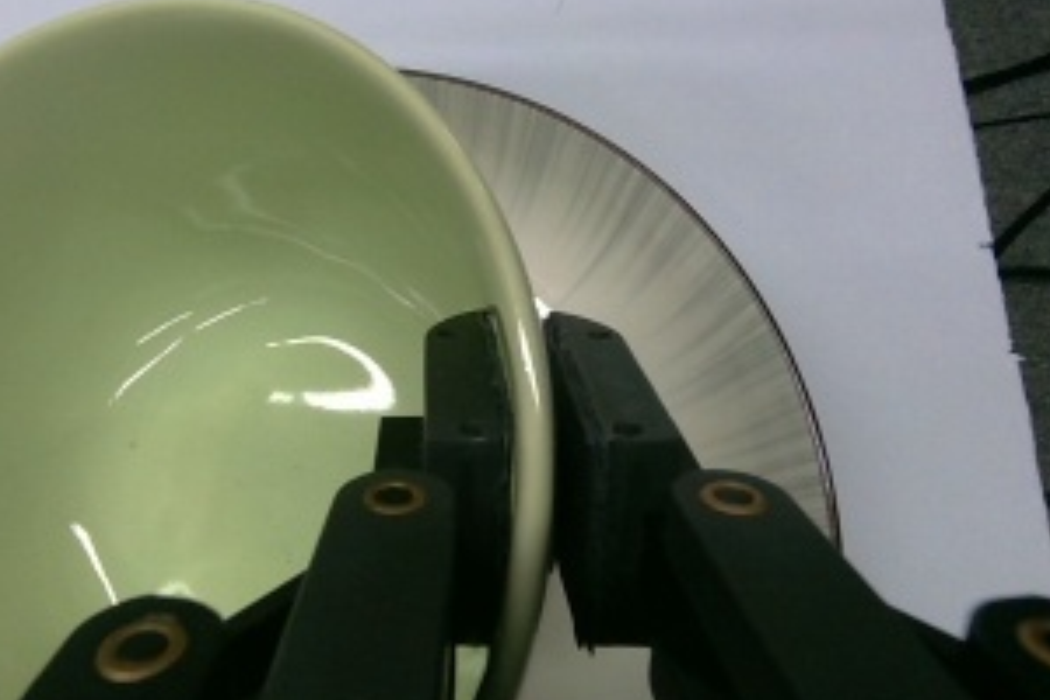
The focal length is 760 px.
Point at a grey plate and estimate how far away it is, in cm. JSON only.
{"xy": [691, 299], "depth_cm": 13.6}
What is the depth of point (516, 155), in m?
0.155
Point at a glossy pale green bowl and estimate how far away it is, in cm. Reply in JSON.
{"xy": [110, 383], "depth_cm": 17.1}
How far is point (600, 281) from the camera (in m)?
0.150
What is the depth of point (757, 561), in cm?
6.1
